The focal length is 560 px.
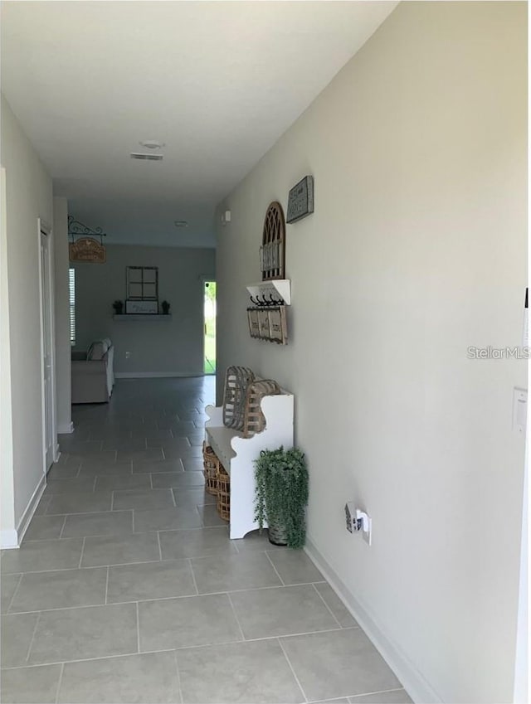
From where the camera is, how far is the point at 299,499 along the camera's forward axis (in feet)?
10.6

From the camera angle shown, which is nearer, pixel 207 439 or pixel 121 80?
pixel 121 80

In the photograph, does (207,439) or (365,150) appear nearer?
(365,150)

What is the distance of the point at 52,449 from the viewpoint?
498 centimetres

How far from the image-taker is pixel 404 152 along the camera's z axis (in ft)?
6.87

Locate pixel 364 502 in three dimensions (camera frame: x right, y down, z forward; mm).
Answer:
(438, 667, 2492)

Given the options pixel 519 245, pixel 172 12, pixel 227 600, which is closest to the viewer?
pixel 519 245

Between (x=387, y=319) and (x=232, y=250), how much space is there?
11.6 ft

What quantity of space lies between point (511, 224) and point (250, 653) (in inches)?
75.1

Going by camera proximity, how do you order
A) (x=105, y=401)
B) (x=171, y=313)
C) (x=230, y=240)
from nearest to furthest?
(x=230, y=240) → (x=105, y=401) → (x=171, y=313)

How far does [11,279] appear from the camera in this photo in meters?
3.24

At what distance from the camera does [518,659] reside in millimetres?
1509

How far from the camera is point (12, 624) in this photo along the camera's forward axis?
8.17 ft

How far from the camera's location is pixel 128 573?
297cm

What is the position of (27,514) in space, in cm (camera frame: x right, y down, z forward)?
(-152, 104, 361)

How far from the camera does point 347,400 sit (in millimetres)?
2680

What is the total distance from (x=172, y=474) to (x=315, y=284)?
2.35 m

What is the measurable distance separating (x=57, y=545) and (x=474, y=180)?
295cm

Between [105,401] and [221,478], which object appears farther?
[105,401]

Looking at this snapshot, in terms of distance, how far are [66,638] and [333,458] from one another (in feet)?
4.74

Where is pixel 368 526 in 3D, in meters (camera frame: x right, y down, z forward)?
(0.44, 0.75, 2.43)

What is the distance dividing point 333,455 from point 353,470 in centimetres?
27

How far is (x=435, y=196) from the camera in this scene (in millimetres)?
1887
